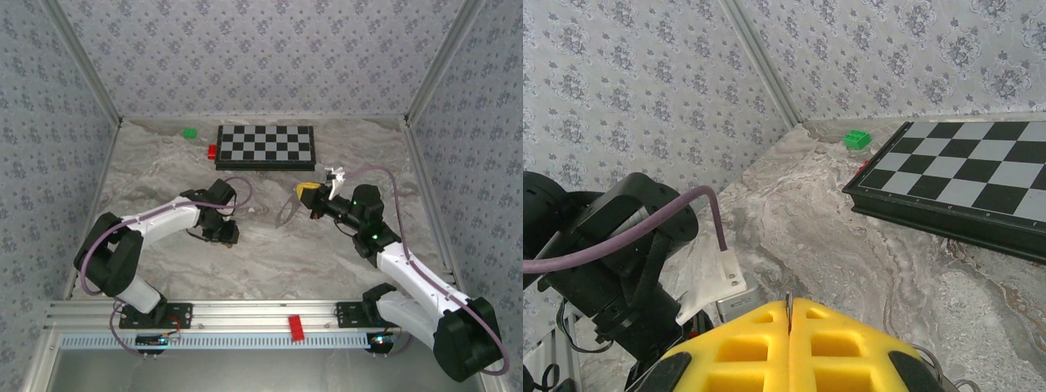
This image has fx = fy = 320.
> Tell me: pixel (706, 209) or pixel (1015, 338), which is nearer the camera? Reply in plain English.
Pixel (1015, 338) is the nearer one.
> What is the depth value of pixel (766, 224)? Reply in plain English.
Estimated at 22.8 inches.
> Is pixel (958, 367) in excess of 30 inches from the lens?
No.
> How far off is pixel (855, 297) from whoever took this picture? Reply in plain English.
Maybe 14.6 inches.
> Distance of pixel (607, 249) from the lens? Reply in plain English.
Roughly 7.8 inches from the viewpoint.
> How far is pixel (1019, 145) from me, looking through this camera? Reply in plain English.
14.7 inches.
